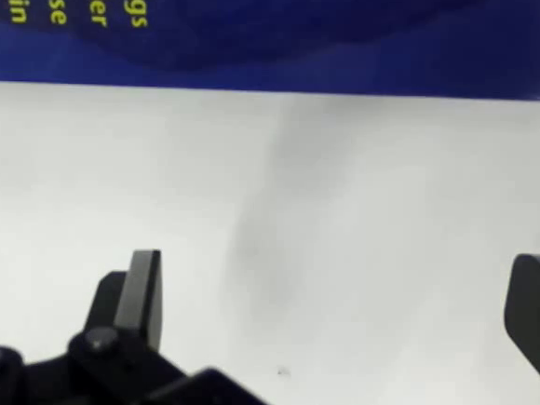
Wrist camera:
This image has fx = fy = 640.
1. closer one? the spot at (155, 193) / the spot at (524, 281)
The spot at (524, 281), by the look of it.
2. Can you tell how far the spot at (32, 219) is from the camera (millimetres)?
The spot at (32, 219) sits about 188 mm away.
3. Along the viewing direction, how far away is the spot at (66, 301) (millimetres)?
Its depth is about 199 mm.
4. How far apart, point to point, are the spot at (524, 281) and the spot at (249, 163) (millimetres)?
About 78 mm.
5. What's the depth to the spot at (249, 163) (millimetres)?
It's 187 mm away.
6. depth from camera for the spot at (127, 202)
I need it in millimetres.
Approximately 188 mm.
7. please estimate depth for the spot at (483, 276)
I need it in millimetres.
Around 207 mm.
